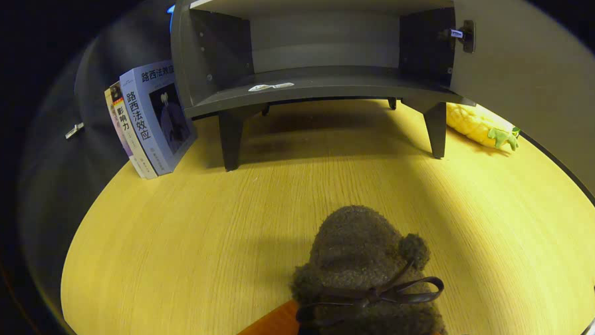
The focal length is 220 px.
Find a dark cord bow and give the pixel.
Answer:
[381,295]

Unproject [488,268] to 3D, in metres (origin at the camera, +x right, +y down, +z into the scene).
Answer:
(0.189, 0.108, 0.131)

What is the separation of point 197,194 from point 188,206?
0.026 meters

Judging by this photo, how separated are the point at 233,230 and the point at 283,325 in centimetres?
16.0

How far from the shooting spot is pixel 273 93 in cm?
24.3

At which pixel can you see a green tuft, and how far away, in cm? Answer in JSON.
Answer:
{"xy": [502, 139], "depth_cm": 28.0}

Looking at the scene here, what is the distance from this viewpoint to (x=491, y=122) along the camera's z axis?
297 millimetres

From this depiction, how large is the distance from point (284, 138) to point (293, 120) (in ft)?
0.298

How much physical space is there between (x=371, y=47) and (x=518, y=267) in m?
0.561

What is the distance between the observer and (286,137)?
1.323ft

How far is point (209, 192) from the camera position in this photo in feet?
0.974

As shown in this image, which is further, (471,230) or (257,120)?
(257,120)

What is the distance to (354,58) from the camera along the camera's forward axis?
458 mm

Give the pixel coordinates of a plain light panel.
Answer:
[546,110]

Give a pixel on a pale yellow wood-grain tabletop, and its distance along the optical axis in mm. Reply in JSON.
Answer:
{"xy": [187, 236], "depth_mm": 233}

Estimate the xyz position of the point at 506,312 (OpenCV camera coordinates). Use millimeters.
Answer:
(189, 146, 82)

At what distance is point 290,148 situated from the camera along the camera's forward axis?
0.365m

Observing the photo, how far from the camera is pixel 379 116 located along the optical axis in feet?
1.486

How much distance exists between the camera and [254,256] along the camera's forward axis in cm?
19.7

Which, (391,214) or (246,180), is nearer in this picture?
(391,214)

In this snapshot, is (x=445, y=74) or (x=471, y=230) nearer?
(x=471, y=230)
